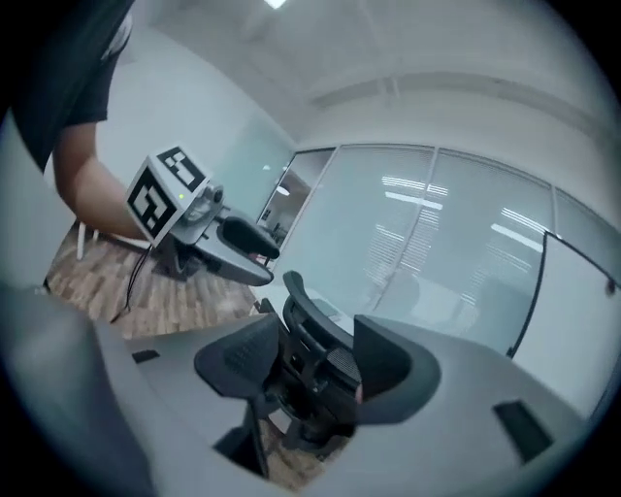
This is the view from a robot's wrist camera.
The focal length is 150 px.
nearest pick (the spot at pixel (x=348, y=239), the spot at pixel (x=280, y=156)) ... the spot at pixel (x=348, y=239)
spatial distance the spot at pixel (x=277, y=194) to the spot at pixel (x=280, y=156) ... 2 feet
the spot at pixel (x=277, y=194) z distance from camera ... 8 feet
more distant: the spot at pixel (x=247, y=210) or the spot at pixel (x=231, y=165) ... the spot at pixel (x=247, y=210)
